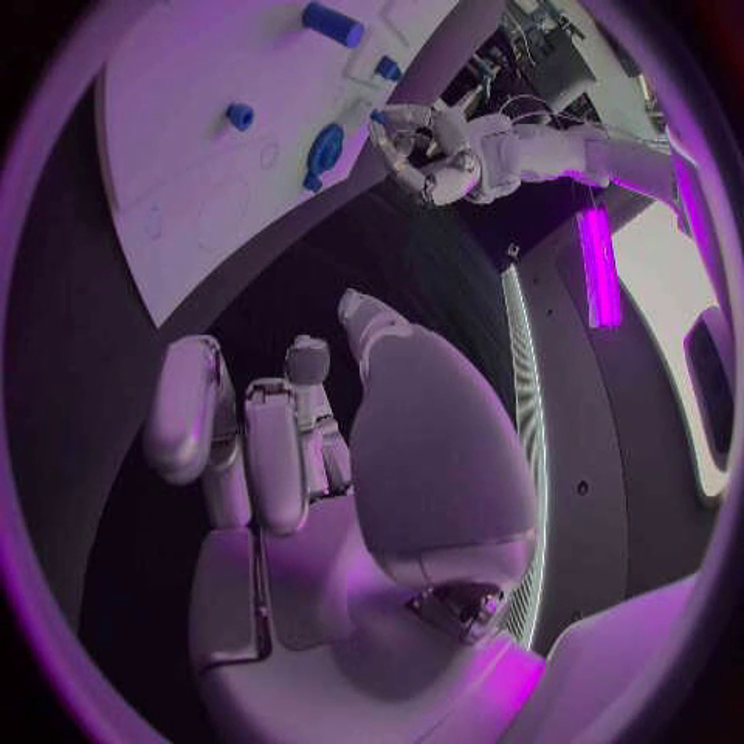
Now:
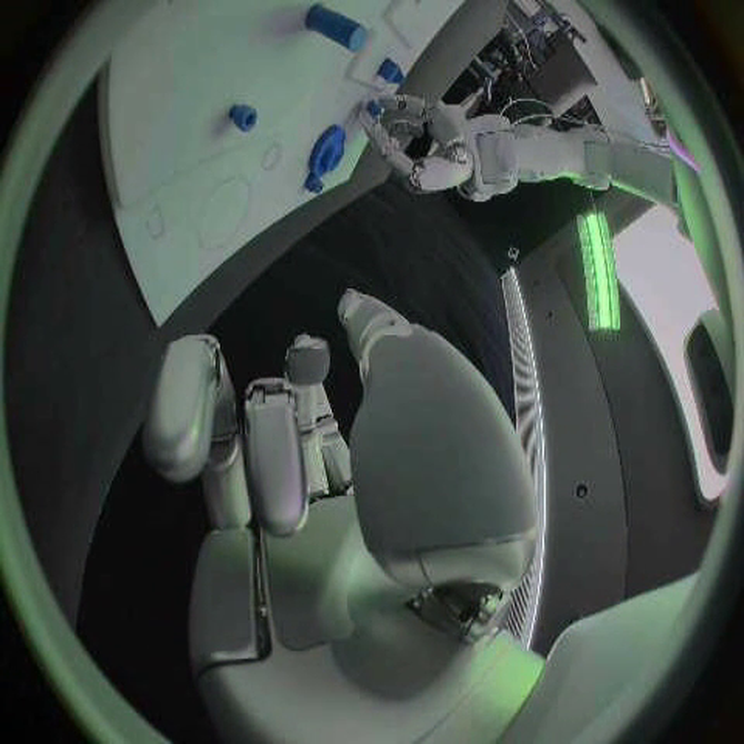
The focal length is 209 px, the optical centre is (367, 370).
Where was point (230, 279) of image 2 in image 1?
[229, 280]
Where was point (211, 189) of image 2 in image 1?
[209, 189]
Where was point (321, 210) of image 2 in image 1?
[320, 209]
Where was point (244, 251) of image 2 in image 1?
[243, 251]
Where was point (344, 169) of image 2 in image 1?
[343, 168]
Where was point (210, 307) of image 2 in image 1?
[209, 308]
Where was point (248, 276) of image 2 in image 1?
[247, 276]
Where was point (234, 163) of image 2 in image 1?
[232, 163]
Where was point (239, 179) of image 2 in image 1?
[237, 178]
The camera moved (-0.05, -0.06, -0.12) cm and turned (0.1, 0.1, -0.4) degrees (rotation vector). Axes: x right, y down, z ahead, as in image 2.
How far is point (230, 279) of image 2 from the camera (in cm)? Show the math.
Match in image 1: (229, 280)
Lens distortion: too large to triangulate
Estimated depth ≈ 24.7 cm
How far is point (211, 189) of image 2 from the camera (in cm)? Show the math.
Match in image 1: (209, 189)
Lens distortion: too large to triangulate
Estimated depth ≈ 11.1 cm
